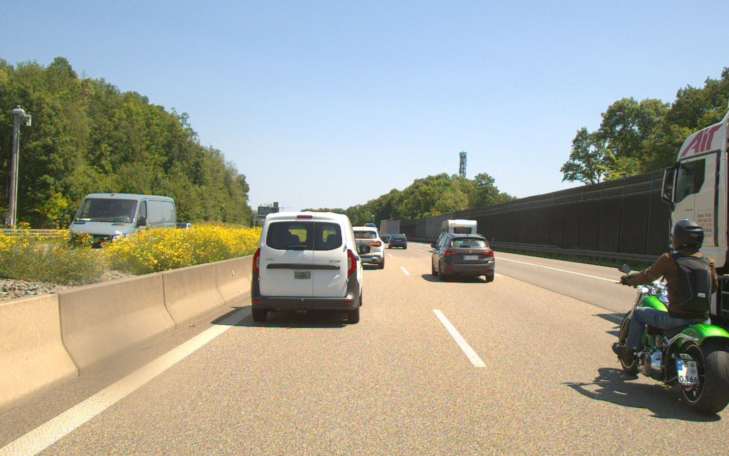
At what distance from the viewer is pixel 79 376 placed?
7154 mm

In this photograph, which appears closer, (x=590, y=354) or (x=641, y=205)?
(x=590, y=354)

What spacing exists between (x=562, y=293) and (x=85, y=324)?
13.8 metres

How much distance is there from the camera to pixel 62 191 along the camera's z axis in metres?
59.0

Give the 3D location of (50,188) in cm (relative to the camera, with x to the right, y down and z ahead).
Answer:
(-2527, -304, 5789)

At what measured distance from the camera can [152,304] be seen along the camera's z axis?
1013cm

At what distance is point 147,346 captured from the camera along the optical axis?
9.32 meters

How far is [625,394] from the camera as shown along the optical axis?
6.93 m

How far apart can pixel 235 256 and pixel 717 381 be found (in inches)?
523

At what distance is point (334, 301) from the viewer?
10727 millimetres

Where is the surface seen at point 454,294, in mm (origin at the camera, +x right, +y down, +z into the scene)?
(2281, 1607, 18094)

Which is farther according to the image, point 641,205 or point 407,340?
point 641,205

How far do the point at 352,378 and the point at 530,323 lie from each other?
570cm

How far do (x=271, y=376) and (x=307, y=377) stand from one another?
39 centimetres

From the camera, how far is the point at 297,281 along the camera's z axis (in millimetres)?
10668

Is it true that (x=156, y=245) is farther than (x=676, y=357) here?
Yes

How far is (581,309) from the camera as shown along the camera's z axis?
48.7 feet

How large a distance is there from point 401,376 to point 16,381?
3749 millimetres

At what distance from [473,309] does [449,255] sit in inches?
295

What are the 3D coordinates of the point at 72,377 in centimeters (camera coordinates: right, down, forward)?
(-289, 140, 709)

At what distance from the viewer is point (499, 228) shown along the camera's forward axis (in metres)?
78.4

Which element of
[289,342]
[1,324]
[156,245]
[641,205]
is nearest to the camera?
[1,324]

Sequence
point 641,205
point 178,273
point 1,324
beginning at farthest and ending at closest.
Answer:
point 641,205, point 178,273, point 1,324
